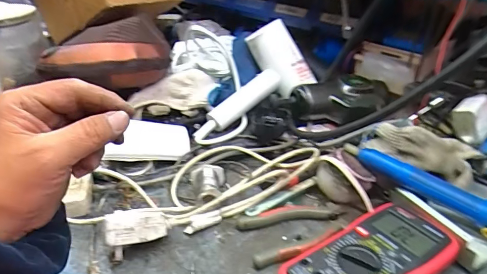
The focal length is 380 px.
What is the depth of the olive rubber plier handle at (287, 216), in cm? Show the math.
Edge pixels: (235, 225), (339, 212)
True size ≈ 13.2 cm
Size in pixels = √((339 − 235)² + (225 − 212)²) = 105 px
Depth = focal length × true size / size in pixels = 380 × 13.2 / 105 = 47.8 cm
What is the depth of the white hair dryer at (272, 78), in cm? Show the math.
Edge pixels: (192, 135), (305, 61)
True size ≈ 22.5 cm
Size in pixels = √((305 − 192)² + (135 − 61)²) = 135 px
Depth = focal length × true size / size in pixels = 380 × 22.5 / 135 = 63.3 cm
